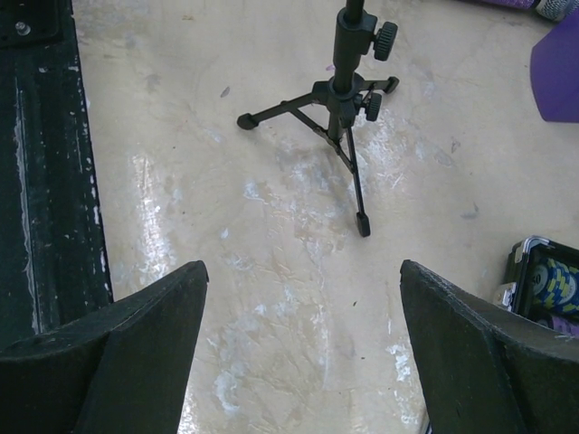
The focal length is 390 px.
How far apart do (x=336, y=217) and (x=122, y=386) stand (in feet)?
0.974

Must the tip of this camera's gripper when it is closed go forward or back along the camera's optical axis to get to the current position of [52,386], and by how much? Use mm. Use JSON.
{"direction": "back", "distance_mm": 91}

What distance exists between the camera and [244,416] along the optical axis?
1.038ft

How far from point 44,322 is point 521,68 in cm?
52.2

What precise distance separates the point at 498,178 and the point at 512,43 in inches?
6.39

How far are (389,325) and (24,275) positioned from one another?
322 mm

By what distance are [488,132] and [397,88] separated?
0.335 ft

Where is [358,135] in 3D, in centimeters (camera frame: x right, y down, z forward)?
(6.9, -8.1, 38.8)

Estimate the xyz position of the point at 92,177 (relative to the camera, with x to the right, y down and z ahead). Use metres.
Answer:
(-0.188, -0.037, 0.383)

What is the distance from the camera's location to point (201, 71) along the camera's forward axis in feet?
1.366

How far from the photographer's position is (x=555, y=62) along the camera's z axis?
369mm

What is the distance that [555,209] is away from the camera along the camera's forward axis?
35.9 centimetres

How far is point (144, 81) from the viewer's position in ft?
1.361

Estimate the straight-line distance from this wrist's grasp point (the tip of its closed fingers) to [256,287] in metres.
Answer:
0.205

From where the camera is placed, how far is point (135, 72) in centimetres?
41.8

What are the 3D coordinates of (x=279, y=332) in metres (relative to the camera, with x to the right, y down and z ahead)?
(-0.009, 0.099, 0.335)

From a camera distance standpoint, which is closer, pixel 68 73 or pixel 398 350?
pixel 398 350

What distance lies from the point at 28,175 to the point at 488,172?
1.450ft

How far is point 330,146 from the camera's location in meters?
0.382

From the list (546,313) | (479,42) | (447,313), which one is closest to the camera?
(447,313)

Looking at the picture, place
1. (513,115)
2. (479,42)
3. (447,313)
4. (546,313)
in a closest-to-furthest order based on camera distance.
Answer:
1. (447,313)
2. (546,313)
3. (513,115)
4. (479,42)

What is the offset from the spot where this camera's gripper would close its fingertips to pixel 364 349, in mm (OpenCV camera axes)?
(59, 84, 180)

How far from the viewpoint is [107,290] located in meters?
0.350

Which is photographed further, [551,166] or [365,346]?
[551,166]

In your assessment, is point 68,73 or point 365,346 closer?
point 365,346

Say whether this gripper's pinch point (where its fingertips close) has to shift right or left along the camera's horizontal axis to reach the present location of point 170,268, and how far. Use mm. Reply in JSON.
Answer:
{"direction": "left", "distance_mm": 111}

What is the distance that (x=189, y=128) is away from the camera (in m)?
0.397
